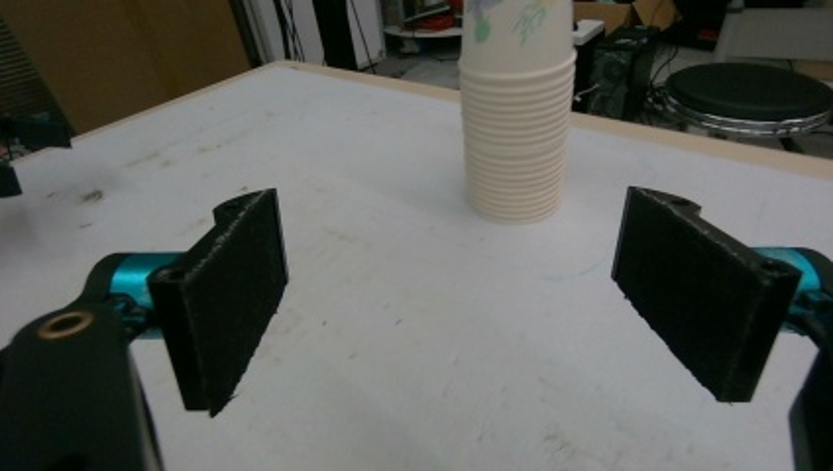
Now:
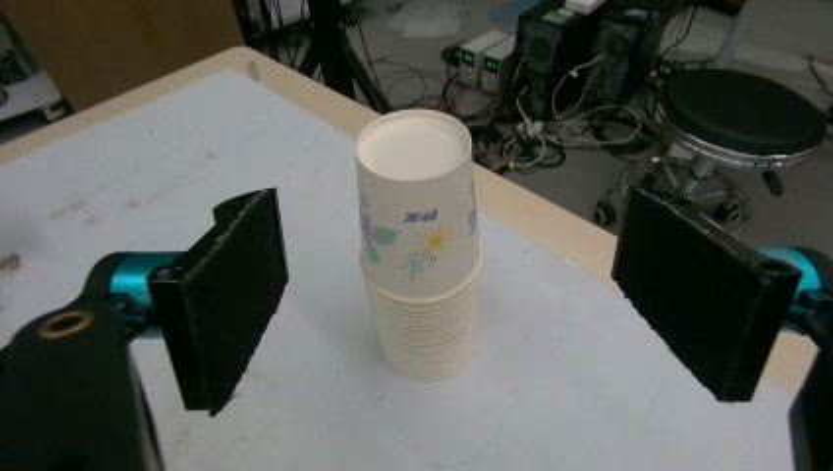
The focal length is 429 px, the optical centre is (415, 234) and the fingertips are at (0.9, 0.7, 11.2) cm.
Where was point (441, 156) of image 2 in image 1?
out of view
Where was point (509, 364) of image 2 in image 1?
[603, 205]
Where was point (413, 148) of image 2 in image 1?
out of view
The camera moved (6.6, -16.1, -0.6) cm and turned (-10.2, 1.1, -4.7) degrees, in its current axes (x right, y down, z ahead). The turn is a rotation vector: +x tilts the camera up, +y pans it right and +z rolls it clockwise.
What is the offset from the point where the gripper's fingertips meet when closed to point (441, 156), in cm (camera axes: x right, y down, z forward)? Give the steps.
In image 1: out of view, so can't triangulate
Depth by eye ≈ 19.5 cm
Right of the camera = (x - centre x) · depth / focal length = (441 - 415) · 19.5 / 429 = 1.2 cm
Down from the camera = (y - centre y) · depth / focal length = (156 - 234) · 19.5 / 429 = -3.5 cm
Offset = (right, down, depth) - fingertips = (1.2, -3.5, 19.5) - (0.9, 0.7, 11.2) = (0.3, -4.2, 8.3) cm
Is that point where the fingertips would close? no
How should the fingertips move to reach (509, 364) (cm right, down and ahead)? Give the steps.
In image 1: (603, 205)
Lens distortion: small
Without the rotation = (603, 205) rotated by (10.2, -1.1, 4.7) degrees = (603, 143)
Shift in y = 143 - 364 = -221 px
Pixels from centre = 143 - 234 = -91 px
Depth = (focal length · move down - pixels from centre · move ahead) / shift = (429 · (-16.1) - (-91) · (-0.6)) / (-221) = (-6906.9 - 54.6) / (-221) = -6961.5 / (-221) = 31.5 cm
Right of the camera = (x - centre x) · depth / focal length = (509 - 415) · 31.5 / 429 = 6.9 cm
Down from the camera = (y - centre y) · depth / focal length = (364 - 234) · 31.5 / 429 = 9.5 cm
Offset = (right, down, depth) - fingertips = (6.9, 9.5, 31.5) - (0.9, 0.7, 11.2) = (6.0, 8.8, 20.3) cm
Is that point where the fingertips would close? no
